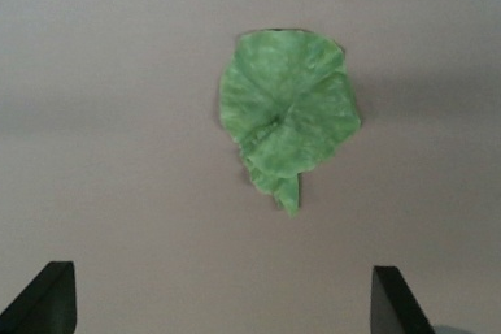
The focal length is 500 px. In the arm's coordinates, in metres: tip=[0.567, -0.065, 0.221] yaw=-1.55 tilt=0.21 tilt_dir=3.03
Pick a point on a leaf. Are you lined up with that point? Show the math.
Leaf: at (287, 100)
Where the gripper would land: (250, 95)
Error right in the picture ≈ 0.028 m
Error up in the picture ≈ -0.004 m
Picture right, in the arm's axes = (cos(yaw), sin(yaw)) = (cos(-1.55), sin(-1.55)) = (0.021, -1.000)
Picture up, in the arm's axes = (-sin(yaw), cos(yaw)) = (1.000, 0.021)
Move = error right × picture right + error up × picture up = 0.028 × (0.021, -1.000) + (-0.004) × (1.000, 0.021) = (-0.003, -0.028) m
Goal = tip + move = (0.567, -0.065) + (-0.003, -0.028) = (0.564, -0.093) m
Distance to move = √((-0.003)² + (-0.028)²) = 0.028 m
Lined up (within 0.02 m)? 0.028 ≥ 0.02, so no
